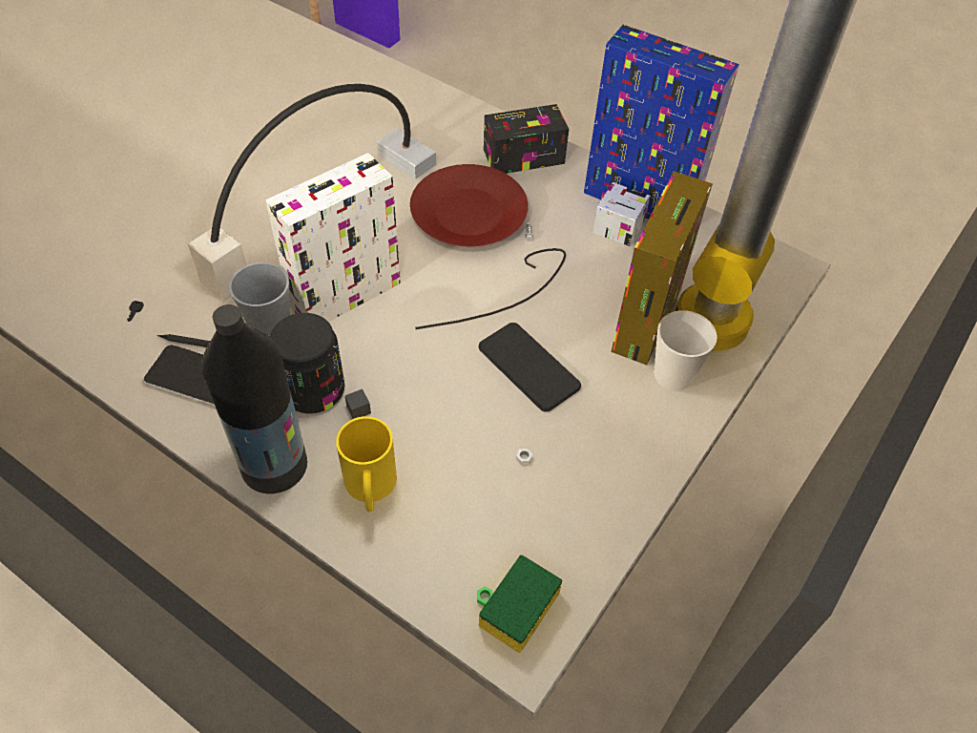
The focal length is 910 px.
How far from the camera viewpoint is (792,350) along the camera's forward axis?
2.247 metres

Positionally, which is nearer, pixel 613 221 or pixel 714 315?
pixel 714 315

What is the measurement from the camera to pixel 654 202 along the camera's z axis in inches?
57.99

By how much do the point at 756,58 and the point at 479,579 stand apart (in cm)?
241.8

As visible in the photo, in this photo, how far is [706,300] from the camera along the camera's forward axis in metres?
1.304

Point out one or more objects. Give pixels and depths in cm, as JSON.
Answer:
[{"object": "mug", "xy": [366, 448], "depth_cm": 119.7}, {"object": "cube", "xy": [358, 404], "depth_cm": 123.7}]

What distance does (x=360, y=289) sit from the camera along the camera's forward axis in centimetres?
135.1

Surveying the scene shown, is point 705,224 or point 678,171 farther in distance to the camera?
point 705,224

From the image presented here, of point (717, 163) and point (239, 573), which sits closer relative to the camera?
point (239, 573)

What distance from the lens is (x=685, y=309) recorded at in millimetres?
1344

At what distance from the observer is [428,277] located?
1.415 metres

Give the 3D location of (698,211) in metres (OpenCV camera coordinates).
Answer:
(0.279, -0.206, 1.201)

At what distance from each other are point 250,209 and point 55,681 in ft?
3.230

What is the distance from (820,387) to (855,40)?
150.2cm

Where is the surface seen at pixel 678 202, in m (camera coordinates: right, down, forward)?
(0.254, -0.219, 1.210)

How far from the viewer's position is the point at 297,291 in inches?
50.84

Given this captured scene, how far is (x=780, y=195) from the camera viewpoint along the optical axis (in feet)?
3.725

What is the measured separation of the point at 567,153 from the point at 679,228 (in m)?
0.475
